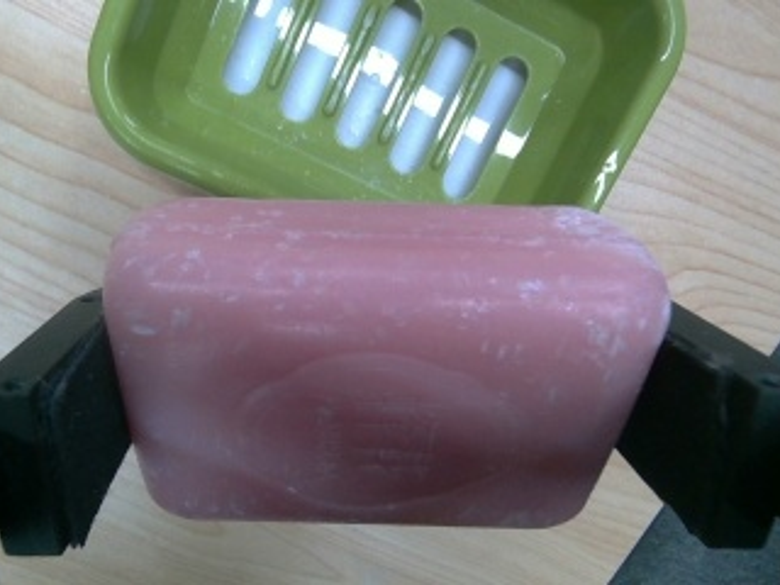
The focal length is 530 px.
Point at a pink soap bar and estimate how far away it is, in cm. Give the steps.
Location: (386, 354)
Edges: (116, 356), (647, 370)
Size in the image = sqrt((647 - 116)^2 + (370 - 356)^2) = 531 px
Real size ≈ 7.1 cm
Distance = focal length * real size / size in the image = 530 * 7.1 / 531 = 7.1 cm
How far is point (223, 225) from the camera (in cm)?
6.9
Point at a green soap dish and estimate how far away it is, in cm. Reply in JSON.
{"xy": [418, 101], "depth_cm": 15.2}
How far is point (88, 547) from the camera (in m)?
0.191
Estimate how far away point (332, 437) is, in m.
0.075
